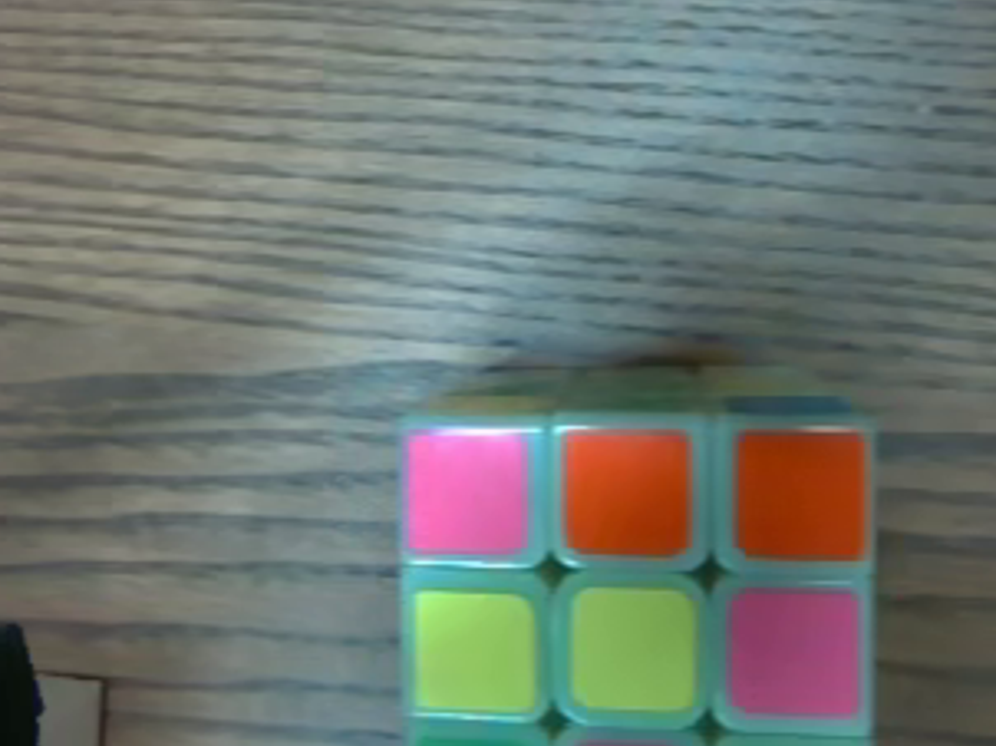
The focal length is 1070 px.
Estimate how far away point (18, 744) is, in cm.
9.3
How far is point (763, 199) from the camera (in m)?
0.18
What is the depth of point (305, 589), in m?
0.19
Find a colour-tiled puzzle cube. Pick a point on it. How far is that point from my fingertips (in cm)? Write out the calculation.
Where the fingertips would meet: at (522, 685), depth ≈ 9.5 cm
Colour-tiled puzzle cube: at (634, 496), depth ≈ 12.5 cm
Forward = object depth - fingertip depth = 12.5 - 9.5 = 3.0 cm
Right of the fingertips ≈ 1.3 cm
Down from the fingertips ≈ -1.1 cm
Total distance = √(forward² + right² + down²) = √(3.0² + 1.3² + (-1.1)²) = 3.4 cm
